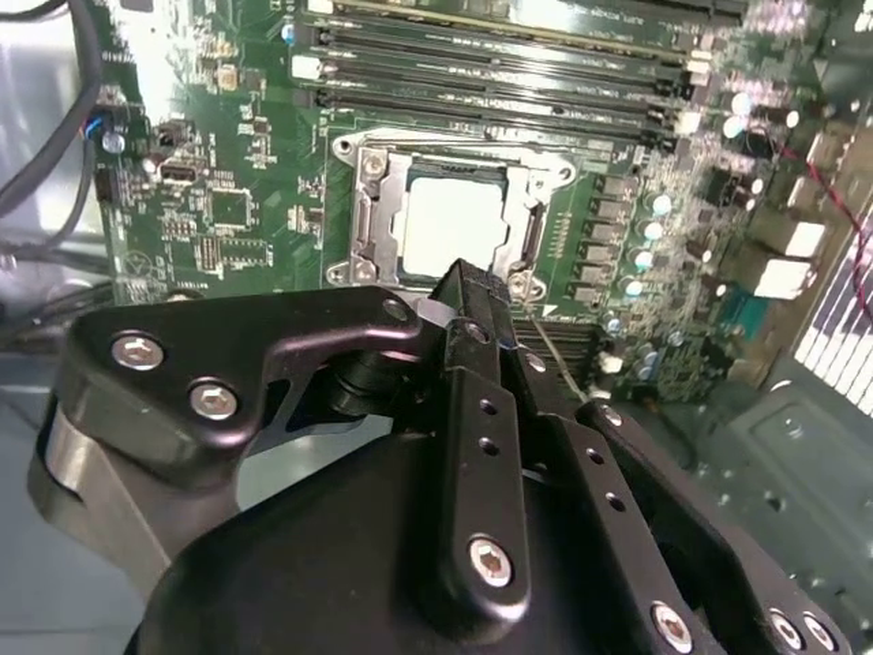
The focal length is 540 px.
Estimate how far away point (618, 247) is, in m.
0.256
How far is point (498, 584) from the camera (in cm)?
6.3
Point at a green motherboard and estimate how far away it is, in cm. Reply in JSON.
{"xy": [570, 146], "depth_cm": 23.0}
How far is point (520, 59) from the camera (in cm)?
21.0
